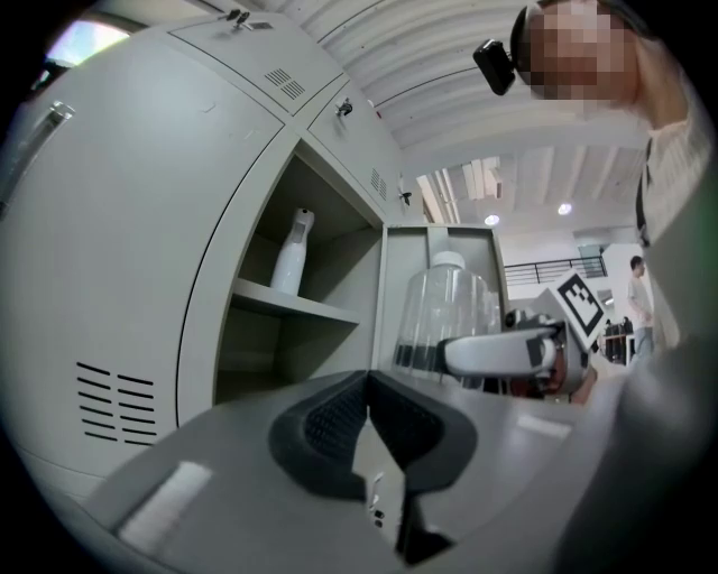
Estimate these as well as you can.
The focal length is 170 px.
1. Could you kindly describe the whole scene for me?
A wide fisheye view shows a gripper in front of a bank of pale grey lockers, one of which is open with a white object on its shelf. To the right are a clear container, another device carrying a black and white marker, and a person close to the camera. Behind them is a bright indoor space with a ribbed white ceiling, a railing and another person in the distance.
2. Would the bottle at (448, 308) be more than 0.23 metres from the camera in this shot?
no
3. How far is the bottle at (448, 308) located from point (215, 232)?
approx. 0.204 metres
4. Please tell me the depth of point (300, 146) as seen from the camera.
approx. 0.202 metres
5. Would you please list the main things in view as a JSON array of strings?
["grey metal lockers", "white bottle-like object on a shelf", "clear container with a white lid", "black gripper fingers", "black and white square marker", "ribbed ceiling", "ceiling lights", "railing", "people"]
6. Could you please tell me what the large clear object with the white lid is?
It looks like a large transparent plastic container, such as a jar or bottle.
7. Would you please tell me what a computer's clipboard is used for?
A clipboard temporarily holds copied or cut data so that it can be pasted elsewhere.
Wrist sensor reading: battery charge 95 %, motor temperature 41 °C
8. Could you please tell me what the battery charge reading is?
The battery charge reading is 95 %.
